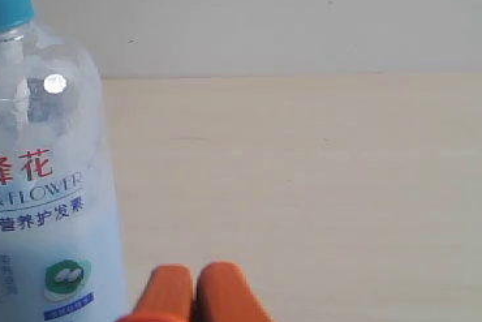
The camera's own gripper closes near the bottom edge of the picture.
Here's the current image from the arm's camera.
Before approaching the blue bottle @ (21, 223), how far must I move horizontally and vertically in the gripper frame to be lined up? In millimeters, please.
Aligning the claw with the blue bottle @ (21, 223) in the tool frame takes 74mm to the left and 64mm down.

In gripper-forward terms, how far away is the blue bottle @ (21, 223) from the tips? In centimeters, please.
Approx. 16cm.

